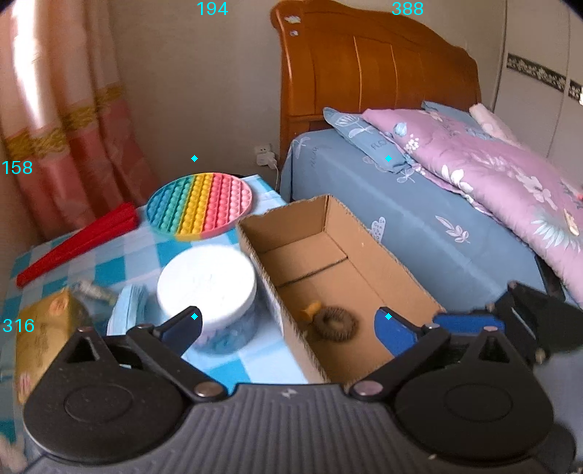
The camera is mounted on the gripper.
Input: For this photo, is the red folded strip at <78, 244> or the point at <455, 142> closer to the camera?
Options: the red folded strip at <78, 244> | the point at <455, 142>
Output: the red folded strip at <78, 244>
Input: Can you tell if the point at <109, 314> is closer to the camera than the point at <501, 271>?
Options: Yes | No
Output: Yes
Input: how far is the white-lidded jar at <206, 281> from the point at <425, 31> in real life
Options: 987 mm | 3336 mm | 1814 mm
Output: 1814 mm
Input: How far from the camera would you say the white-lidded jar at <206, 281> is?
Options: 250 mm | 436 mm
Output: 250 mm
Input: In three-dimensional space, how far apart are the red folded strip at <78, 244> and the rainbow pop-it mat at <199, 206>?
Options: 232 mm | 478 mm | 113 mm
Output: 232 mm
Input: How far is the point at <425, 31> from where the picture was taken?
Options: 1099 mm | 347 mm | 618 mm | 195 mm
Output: 1099 mm
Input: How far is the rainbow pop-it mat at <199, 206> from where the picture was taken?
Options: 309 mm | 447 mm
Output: 447 mm
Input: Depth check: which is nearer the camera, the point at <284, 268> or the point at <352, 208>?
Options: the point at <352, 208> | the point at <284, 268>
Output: the point at <284, 268>
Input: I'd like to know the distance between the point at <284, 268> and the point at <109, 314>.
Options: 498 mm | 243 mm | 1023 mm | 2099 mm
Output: 243 mm
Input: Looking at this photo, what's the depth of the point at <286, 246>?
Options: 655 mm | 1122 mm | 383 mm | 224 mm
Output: 383 mm
